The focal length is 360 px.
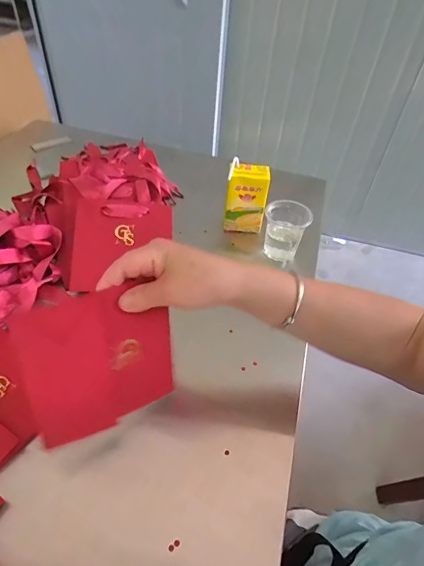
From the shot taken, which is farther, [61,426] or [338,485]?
[338,485]

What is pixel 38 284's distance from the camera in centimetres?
48.9

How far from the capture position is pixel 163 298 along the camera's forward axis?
32.6cm

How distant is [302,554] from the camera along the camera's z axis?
1.313 feet

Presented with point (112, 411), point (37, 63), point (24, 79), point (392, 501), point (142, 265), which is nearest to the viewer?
point (142, 265)

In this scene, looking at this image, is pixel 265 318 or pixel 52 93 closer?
pixel 265 318

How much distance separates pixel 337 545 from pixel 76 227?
1.722ft

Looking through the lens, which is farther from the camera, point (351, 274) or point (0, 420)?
point (351, 274)

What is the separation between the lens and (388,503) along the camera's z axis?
105.0cm

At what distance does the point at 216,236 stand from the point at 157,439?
34.2cm

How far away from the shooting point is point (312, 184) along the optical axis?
0.836 metres

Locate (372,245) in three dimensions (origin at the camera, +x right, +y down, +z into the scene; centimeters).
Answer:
(87.0, -20.4, 196.4)

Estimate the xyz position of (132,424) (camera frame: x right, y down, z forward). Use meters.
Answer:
(-0.102, 0.181, 0.465)

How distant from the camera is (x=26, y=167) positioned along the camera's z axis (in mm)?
717

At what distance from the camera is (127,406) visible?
1.209 ft

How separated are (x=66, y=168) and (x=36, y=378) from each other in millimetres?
417

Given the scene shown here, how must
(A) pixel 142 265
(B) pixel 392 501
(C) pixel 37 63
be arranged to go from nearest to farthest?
1. (A) pixel 142 265
2. (B) pixel 392 501
3. (C) pixel 37 63

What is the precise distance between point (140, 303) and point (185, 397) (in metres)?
0.244

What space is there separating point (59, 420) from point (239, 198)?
1.349 ft

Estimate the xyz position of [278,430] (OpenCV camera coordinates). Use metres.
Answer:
(0.098, 0.215, 0.531)

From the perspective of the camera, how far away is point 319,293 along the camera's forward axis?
349 mm

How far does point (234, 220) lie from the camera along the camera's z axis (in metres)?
0.623

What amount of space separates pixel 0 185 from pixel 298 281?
2.064 ft
